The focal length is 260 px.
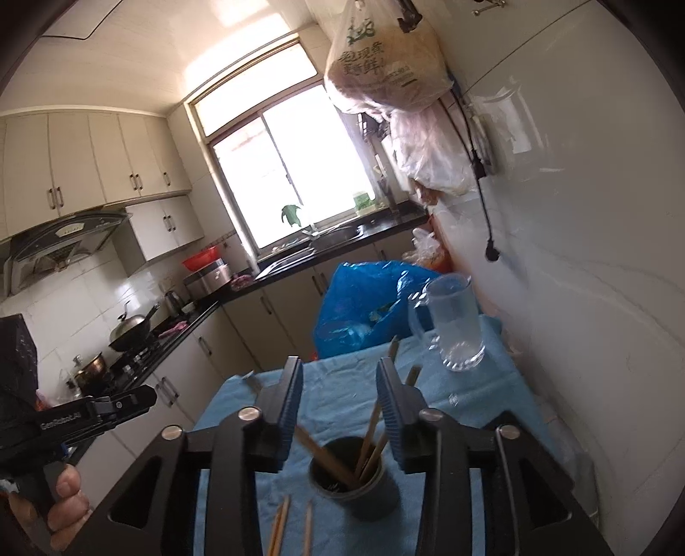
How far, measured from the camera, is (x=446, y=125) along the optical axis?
1.508 ft

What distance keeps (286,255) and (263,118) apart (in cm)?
118.7

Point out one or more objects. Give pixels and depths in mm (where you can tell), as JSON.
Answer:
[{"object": "empty glass mug", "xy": [456, 329]}, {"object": "dark cylindrical utensil holder", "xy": [355, 483], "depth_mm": 241}]

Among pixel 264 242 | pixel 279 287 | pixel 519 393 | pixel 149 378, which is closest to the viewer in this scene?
pixel 519 393

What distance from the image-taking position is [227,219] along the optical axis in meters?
2.023

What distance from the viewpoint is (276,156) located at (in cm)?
187.7

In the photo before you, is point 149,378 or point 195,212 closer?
point 149,378

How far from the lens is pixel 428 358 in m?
0.479

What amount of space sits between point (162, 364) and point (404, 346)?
1185 mm

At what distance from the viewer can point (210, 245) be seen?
2120 millimetres

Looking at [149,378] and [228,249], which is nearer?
[149,378]

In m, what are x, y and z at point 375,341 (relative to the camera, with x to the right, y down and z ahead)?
(0.093, 0.111, 0.631)

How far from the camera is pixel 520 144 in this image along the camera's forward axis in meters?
0.276

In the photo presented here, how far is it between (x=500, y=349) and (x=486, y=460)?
1.384 feet

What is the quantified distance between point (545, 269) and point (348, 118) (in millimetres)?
1822

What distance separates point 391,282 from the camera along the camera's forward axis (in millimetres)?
820

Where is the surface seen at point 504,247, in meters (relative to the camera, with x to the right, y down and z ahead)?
(0.381, -0.112, 0.505)

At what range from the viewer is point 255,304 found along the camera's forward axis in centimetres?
166.7
